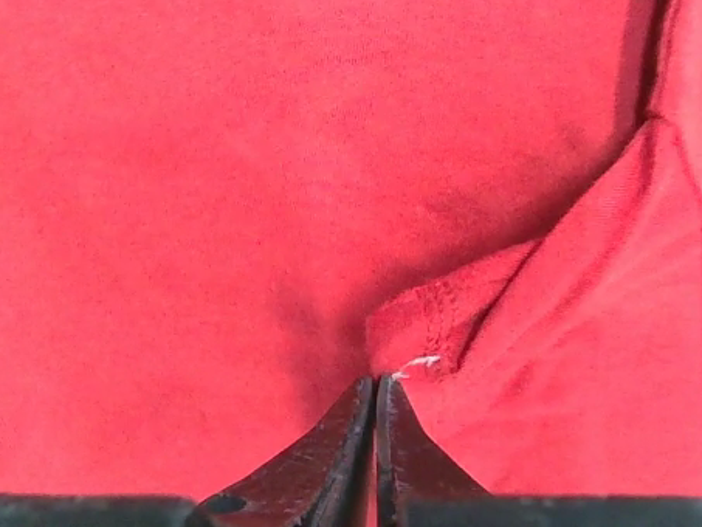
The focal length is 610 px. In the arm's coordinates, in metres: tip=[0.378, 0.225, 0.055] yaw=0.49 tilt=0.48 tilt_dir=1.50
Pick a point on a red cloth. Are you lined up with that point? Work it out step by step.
Red cloth: pixel (175, 163)
Where the gripper would land: (344, 318)
Offset right in the image ≈ -0.040 m
Offset up in the image ≈ 0.050 m
Image right, in the arm's axes = (cos(yaw), sin(yaw)) = (cos(0.49), sin(0.49)) = (0.882, 0.471)
Image up, in the arm's axes = (-sin(yaw), cos(yaw)) = (-0.471, 0.882)
Move = offset right · image right + offset up · image up = -0.040 · (0.882, 0.471) + 0.050 · (-0.471, 0.882) = (-0.059, 0.025) m
New position = tip + move = (0.378, 0.225) + (-0.059, 0.025) = (0.319, 0.250) m
Length of the move = √((-0.059)² + 0.025²) = 0.064 m
Lined up (within 0.02 m)? 0.064 ≥ 0.02, so no
